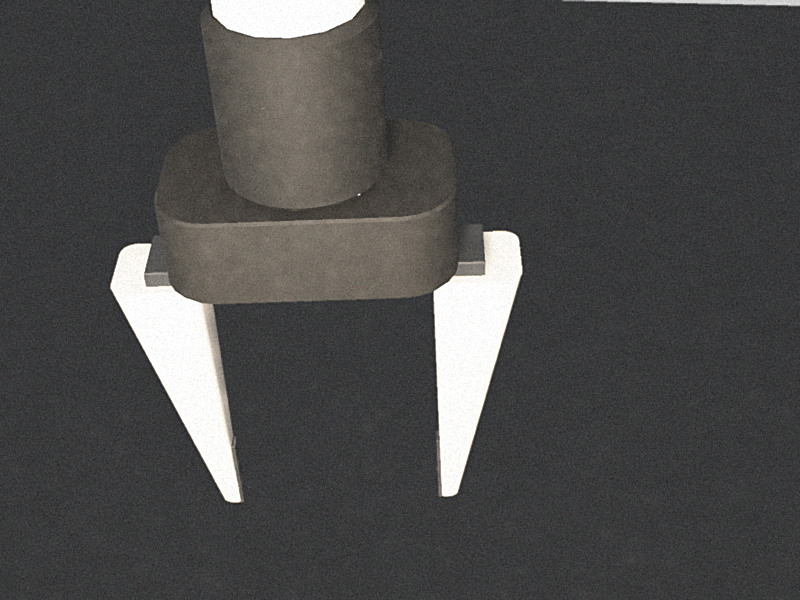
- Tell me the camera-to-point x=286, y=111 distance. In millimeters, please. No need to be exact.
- About 397 mm.
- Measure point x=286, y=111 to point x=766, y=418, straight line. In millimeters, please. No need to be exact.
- About 2138 mm.
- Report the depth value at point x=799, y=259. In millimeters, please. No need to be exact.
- About 2929 mm.
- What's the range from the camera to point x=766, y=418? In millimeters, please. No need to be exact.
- About 2405 mm.
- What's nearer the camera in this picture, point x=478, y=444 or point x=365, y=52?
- Point x=365, y=52.
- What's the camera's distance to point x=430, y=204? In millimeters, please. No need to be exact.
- About 422 mm.
